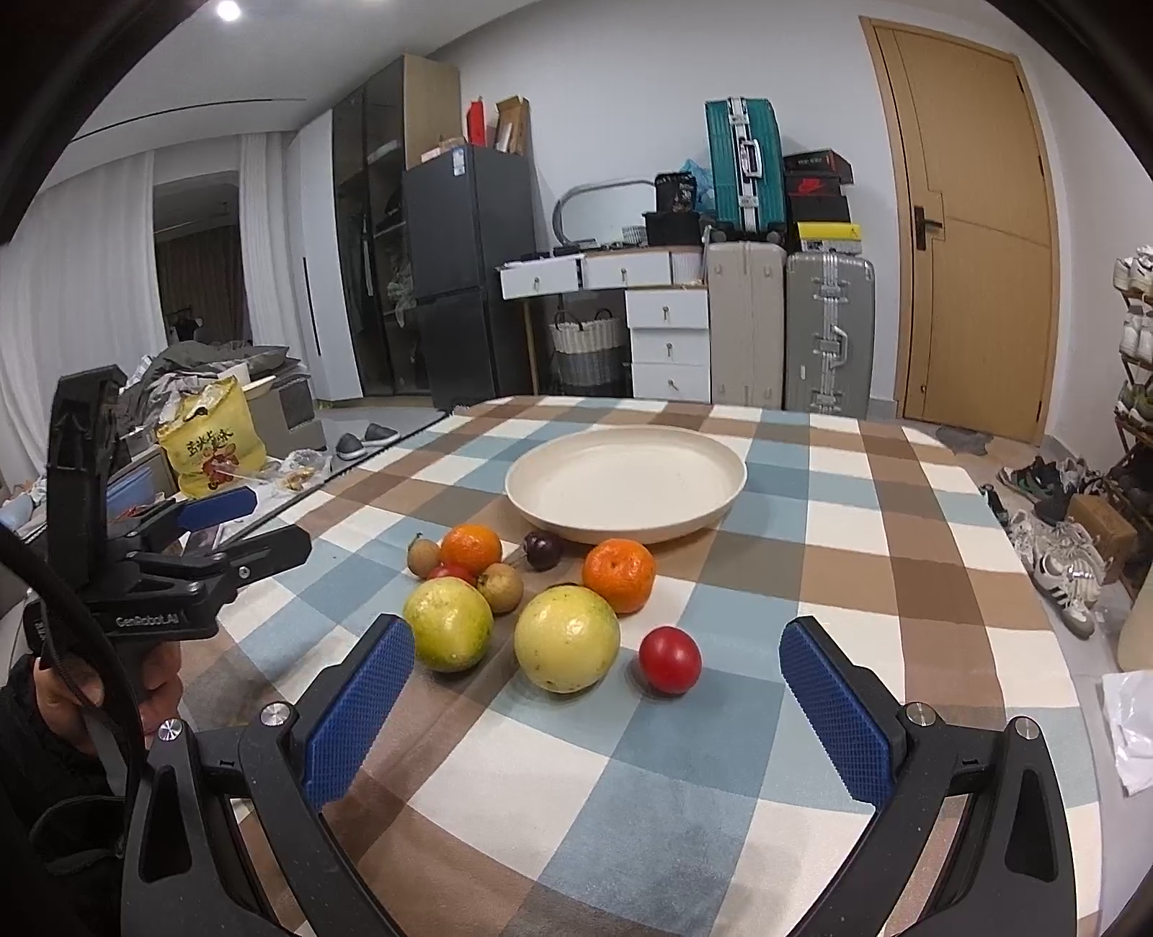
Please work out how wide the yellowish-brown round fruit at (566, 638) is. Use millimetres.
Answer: 57
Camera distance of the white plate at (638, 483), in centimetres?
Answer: 46.5
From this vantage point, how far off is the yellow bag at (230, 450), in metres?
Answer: 0.903
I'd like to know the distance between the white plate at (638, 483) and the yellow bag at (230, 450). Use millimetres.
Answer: 1153
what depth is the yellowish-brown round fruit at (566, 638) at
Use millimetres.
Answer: 223
